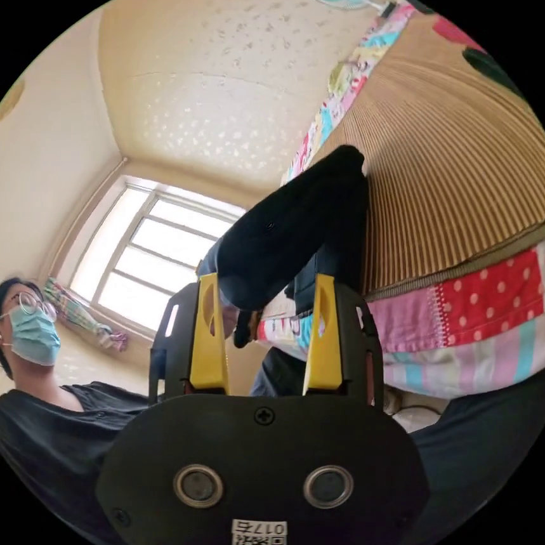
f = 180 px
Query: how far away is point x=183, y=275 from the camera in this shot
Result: About 1.889 metres
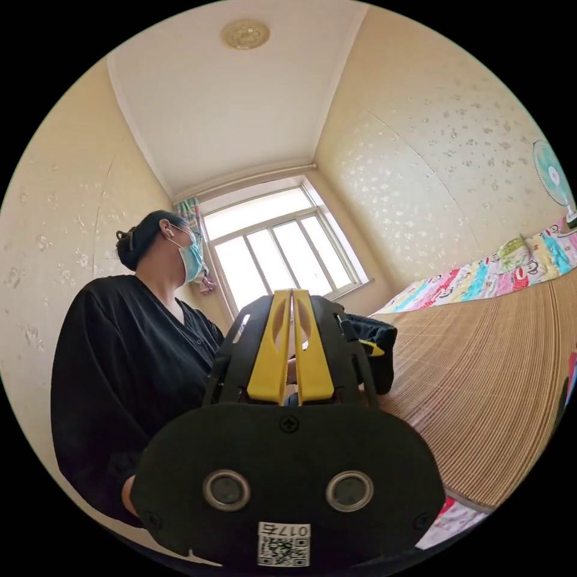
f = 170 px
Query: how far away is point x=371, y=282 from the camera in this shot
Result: About 2.072 metres
